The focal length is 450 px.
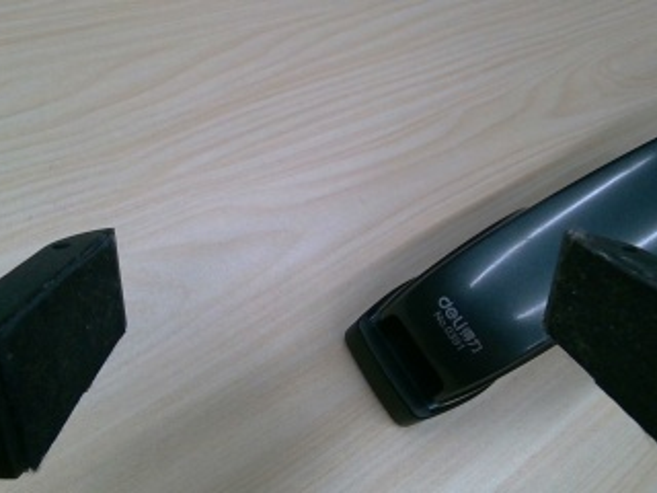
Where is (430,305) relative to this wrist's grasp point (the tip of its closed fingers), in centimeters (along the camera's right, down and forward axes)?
(3.3, 1.9, 5.1)

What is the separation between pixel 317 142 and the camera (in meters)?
0.239

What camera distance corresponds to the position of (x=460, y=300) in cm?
16.1

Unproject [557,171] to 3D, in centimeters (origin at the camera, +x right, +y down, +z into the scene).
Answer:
(13.6, -4.5, 27.2)

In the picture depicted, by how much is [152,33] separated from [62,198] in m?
0.118

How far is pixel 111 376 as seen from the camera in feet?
0.528

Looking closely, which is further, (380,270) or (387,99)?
(387,99)

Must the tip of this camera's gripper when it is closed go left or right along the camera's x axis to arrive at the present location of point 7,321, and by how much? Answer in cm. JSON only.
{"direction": "left", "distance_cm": 4.7}

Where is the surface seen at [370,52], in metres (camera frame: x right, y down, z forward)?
(0.026, -0.124, 0.286)

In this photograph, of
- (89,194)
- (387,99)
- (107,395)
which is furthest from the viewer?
(387,99)

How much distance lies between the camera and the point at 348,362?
186mm

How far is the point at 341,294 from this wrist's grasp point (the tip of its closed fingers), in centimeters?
9.0

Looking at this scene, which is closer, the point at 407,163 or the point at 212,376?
the point at 212,376

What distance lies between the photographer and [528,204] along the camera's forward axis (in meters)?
0.254

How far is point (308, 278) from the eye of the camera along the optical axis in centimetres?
20.0

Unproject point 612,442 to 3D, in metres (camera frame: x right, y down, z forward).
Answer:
(0.122, 0.084, 0.197)

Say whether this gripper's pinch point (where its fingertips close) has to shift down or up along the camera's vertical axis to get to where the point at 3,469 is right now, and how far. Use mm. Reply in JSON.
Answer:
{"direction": "down", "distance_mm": 29}

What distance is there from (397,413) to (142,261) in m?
0.121

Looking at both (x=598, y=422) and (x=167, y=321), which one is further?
(x=598, y=422)

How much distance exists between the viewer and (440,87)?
0.285m

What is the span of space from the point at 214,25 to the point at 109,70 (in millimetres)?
71

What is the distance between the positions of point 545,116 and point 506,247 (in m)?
0.167

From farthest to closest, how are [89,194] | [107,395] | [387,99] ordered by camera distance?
[387,99] > [89,194] > [107,395]

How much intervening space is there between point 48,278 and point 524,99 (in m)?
0.305

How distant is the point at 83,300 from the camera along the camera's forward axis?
0.076m

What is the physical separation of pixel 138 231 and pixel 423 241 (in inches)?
5.31

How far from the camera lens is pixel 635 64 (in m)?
0.353
